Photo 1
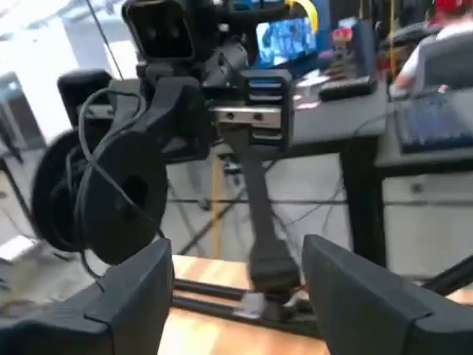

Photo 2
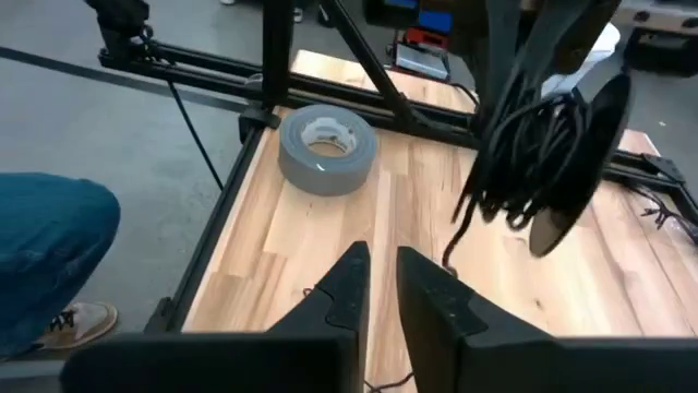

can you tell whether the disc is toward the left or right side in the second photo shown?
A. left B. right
B
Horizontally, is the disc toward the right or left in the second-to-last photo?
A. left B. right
A
